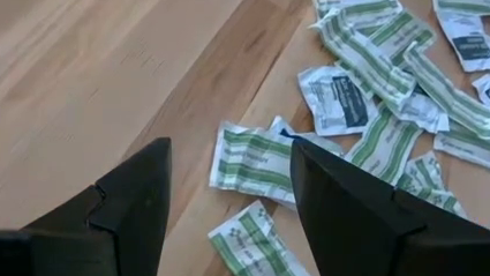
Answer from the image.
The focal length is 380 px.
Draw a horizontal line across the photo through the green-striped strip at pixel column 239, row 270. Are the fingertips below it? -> No.
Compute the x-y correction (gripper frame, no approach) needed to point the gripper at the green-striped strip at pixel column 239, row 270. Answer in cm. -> Right 1.1 cm / down 9.6 cm.
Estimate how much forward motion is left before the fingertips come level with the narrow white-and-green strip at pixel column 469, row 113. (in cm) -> 15.9 cm.
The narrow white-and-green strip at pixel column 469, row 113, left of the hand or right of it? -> Right.
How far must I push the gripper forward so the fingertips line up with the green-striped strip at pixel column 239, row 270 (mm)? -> 54 mm.
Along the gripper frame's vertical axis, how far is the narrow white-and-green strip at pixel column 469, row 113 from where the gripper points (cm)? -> Down 5.2 cm.
